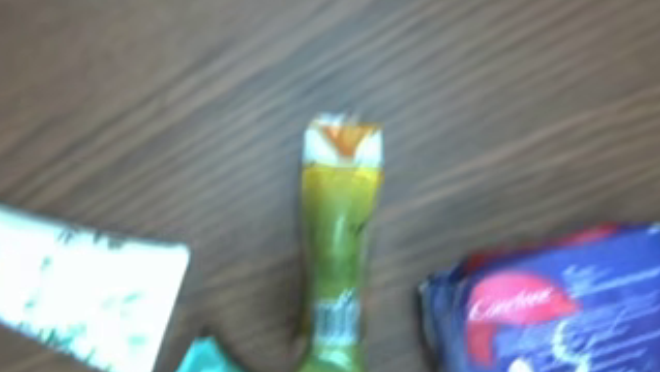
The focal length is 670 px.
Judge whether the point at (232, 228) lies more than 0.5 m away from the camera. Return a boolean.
False
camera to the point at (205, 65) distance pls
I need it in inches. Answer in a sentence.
The range from the camera to the point at (205, 65) is 15.1 in.
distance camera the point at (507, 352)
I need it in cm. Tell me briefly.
The depth of the point at (507, 352) is 32.2 cm.
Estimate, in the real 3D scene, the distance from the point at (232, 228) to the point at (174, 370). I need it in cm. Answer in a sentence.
The point at (174, 370) lies at a distance from the point at (232, 228) of about 8.6 cm.
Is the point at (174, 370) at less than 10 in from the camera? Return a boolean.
False
